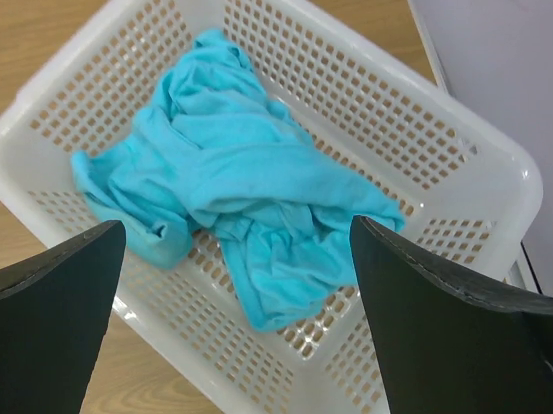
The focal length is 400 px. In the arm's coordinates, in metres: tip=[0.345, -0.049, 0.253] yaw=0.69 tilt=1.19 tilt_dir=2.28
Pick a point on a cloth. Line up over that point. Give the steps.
Cloth: at (215, 158)
Going straight down, the gripper lands at: (253, 270)
Error right in the image ~ -0.028 m
Error up in the image ~ 0.084 m
Image right, in the arm's axes = (cos(yaw), sin(yaw)) = (cos(0.69), sin(0.69)) = (0.771, 0.637)
Image up, in the arm's axes = (-sin(yaw), cos(yaw)) = (-0.637, 0.771)
Move = error right * image right + error up * image up = -0.028 * (0.771, 0.637) + 0.084 * (-0.637, 0.771) = (-0.075, 0.047) m
New position = tip + move = (0.345, -0.049) + (-0.075, 0.047) = (0.270, -0.002) m
Distance to move = sqrt((-0.075)**2 + 0.047**2) = 0.089 m
Lined up before the move (within 0.02 m)? 0.089 >= 0.02, so no
